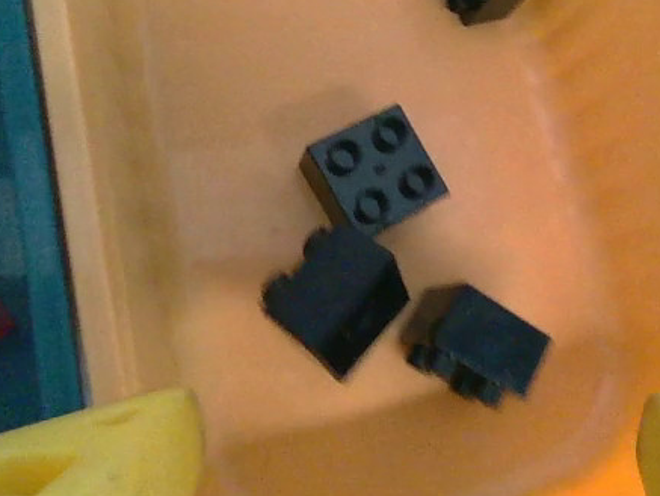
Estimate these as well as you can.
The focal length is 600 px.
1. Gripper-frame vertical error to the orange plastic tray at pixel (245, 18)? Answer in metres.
0.042 metres up.
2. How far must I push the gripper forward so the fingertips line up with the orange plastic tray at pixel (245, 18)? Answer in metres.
Approximately 0.126 metres.
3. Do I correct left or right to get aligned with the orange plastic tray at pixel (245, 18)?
Left.
